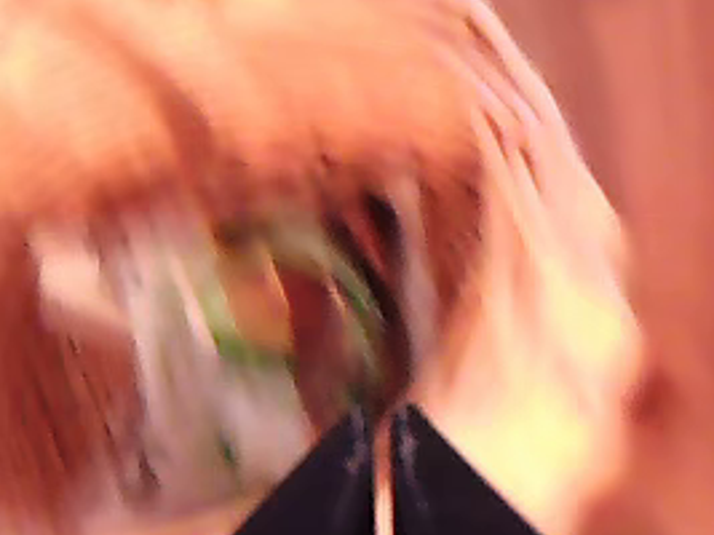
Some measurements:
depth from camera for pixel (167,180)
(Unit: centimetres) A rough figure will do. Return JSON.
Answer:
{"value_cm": 37}
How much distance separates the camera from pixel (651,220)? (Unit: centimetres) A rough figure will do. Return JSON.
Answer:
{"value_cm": 37}
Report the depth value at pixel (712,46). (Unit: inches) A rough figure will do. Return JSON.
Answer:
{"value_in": 15}
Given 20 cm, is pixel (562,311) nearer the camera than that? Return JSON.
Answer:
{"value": false}
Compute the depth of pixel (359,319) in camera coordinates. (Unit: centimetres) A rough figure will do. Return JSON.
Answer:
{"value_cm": 35}
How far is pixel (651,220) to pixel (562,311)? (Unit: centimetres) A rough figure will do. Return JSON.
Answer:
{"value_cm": 12}
